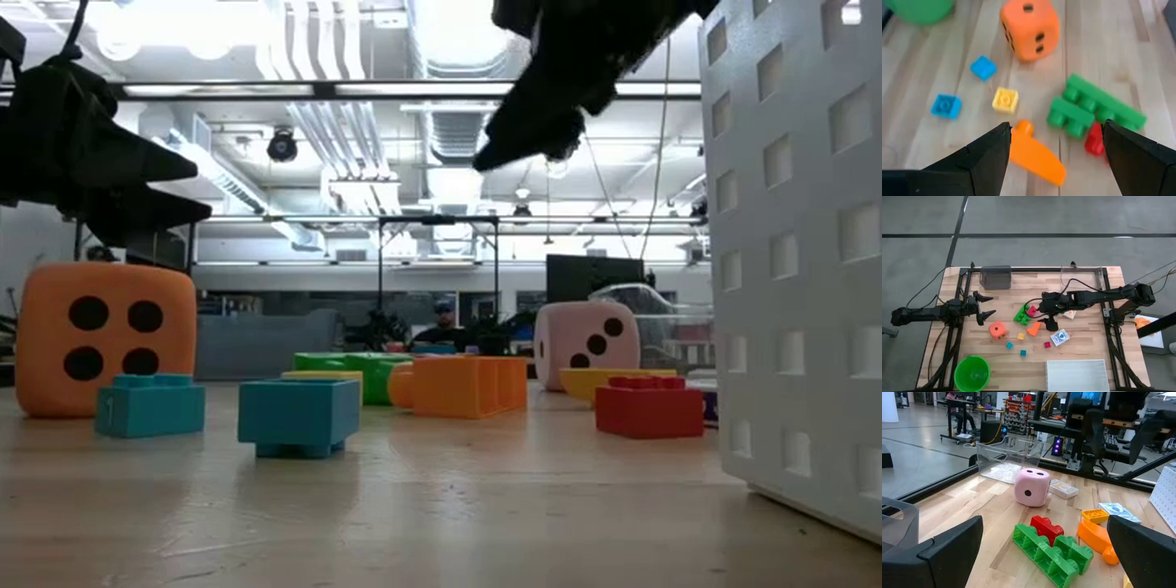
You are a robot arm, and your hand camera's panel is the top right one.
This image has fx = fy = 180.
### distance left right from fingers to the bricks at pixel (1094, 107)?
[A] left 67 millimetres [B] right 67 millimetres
B

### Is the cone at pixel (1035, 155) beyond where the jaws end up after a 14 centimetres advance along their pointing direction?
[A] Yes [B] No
B

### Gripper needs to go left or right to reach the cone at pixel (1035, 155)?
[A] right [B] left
B

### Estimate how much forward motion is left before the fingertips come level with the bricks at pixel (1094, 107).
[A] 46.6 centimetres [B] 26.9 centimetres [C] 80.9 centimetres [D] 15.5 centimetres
D

